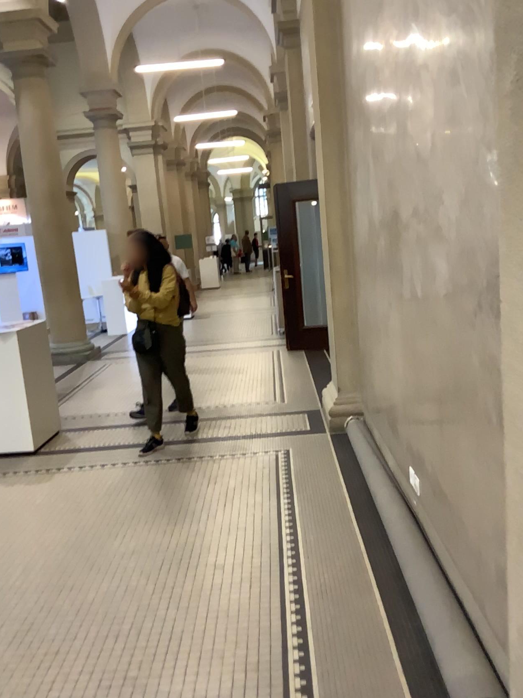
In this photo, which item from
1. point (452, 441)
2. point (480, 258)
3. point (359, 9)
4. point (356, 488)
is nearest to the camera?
point (480, 258)

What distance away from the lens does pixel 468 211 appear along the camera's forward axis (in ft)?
6.49

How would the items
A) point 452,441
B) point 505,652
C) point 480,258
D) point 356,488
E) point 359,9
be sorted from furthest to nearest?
point 356,488 > point 359,9 > point 452,441 > point 505,652 > point 480,258

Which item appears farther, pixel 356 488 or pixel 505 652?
pixel 356 488

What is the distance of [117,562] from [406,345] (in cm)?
178

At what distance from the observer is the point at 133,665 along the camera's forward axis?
8.06ft

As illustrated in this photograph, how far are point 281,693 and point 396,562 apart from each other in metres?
0.91

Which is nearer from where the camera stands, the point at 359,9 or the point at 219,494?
the point at 359,9

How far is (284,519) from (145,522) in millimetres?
798

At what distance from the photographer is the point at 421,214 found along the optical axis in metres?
2.60

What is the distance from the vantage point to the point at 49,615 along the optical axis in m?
2.84

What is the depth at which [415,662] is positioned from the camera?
2317mm

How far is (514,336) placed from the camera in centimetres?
117

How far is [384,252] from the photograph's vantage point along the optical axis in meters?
3.61

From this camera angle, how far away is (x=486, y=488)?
78.0 inches

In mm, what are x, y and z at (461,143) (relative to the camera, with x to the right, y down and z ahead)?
(604, -619, 1991)

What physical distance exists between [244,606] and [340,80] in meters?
3.19

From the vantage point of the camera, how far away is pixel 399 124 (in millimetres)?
2847

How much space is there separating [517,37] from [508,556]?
3.13 ft

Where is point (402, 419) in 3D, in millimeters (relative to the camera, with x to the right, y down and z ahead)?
(738, 370, 3434)

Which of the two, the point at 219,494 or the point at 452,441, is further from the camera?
the point at 219,494

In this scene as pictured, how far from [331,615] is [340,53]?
329 centimetres

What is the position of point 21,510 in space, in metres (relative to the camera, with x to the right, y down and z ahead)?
(-1.50, 1.01, 4.09)
